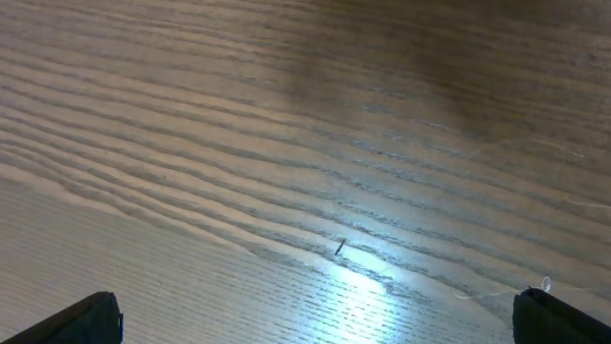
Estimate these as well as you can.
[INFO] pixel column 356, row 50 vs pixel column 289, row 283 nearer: pixel column 356, row 50
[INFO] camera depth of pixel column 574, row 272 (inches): 6.7
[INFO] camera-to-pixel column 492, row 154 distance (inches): 6.8
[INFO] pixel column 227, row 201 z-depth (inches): 8.5
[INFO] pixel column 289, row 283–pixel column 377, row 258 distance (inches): 2.1
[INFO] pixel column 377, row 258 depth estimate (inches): 7.7
